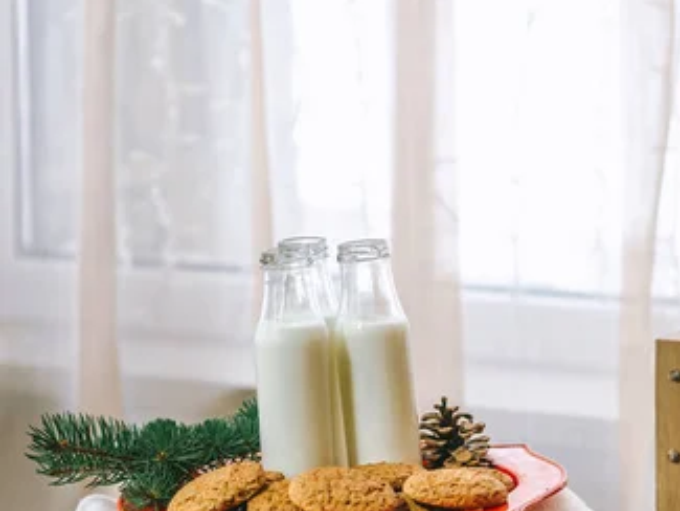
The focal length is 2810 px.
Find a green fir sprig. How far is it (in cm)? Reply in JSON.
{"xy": [139, 451], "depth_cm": 193.1}
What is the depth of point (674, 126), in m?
2.297
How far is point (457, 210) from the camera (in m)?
2.427
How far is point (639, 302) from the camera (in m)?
2.316
